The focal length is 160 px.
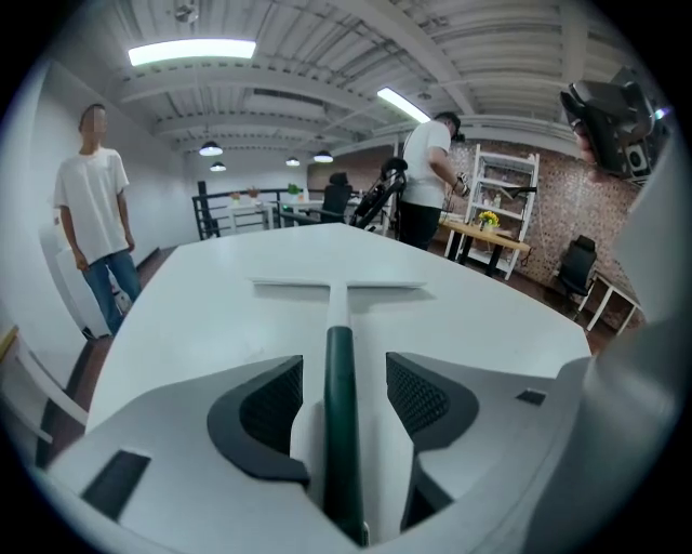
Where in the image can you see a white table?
(195, 314)

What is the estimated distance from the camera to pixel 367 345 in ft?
0.487

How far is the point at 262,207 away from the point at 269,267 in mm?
2046

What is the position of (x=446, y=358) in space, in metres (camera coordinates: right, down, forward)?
(0.096, 0.081, 0.132)

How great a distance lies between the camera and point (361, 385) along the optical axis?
11.4cm

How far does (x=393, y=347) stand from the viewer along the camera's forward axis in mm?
146

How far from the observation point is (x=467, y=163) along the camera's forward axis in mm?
2646

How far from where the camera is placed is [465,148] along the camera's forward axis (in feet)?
8.404

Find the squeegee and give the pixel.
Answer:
(337, 291)

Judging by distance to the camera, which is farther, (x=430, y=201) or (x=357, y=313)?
(x=430, y=201)

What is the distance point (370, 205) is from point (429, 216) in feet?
1.411

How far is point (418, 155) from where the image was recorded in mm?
865

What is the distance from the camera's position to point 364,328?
0.168 meters

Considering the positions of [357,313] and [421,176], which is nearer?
[357,313]

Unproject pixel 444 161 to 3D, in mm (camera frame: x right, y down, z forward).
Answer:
(580, -662, 754)

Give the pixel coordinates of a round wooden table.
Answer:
(492, 237)

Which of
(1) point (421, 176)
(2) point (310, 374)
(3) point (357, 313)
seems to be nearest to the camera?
(2) point (310, 374)

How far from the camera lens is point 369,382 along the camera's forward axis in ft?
0.383

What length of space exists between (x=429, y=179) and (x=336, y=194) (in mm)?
1474

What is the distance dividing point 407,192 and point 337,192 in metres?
1.331
